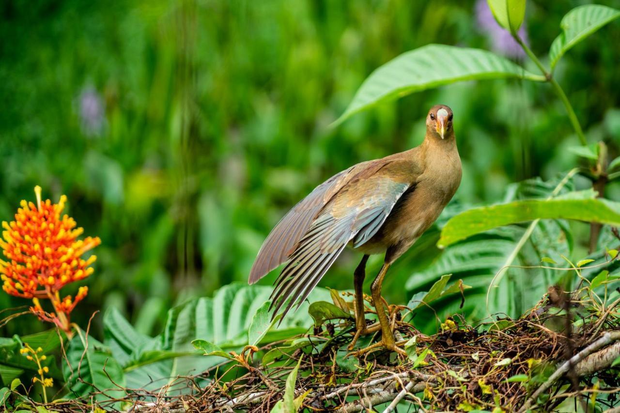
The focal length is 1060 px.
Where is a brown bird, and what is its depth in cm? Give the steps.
Position in the image: (364, 220)
Edges: (272, 302), (455, 140)
Size in pixels = sqrt((455 - 272)^2 + (302 - 140)^2) = 244 px
Physical size: about 21.4 cm
Distance = focal length * physical size / size in pixels = 1060 * 21.4 / 244 = 93.0 cm
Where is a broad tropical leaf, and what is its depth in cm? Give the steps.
Position in the image: (202, 326)
Edges: (116, 358), (329, 296)
Size in pixels = sqrt((329 - 116)^2 + (358 - 296)^2) = 222 px
Physical size: about 21.3 cm
Distance = focal length * physical size / size in pixels = 1060 * 21.3 / 222 = 101.7 cm
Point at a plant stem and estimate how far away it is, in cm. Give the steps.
Position in the image: (556, 89)
Edges: (515, 33), (587, 144)
Size in pixels = sqrt((587 - 515)^2 + (144 - 33)^2) = 132 px
Physical size: about 12.6 cm
Distance = focal length * physical size / size in pixels = 1060 * 12.6 / 132 = 101.2 cm
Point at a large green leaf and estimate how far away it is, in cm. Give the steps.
Position in the image: (431, 72)
Edges: (336, 121), (542, 76)
Size in pixels = sqrt((542 - 336)^2 + (121 - 76)^2) = 211 px
Physical size: about 20.6 cm
Distance = focal length * physical size / size in pixels = 1060 * 20.6 / 211 = 103.5 cm
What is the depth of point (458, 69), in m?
1.029
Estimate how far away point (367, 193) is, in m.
0.920
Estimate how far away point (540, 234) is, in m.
1.058
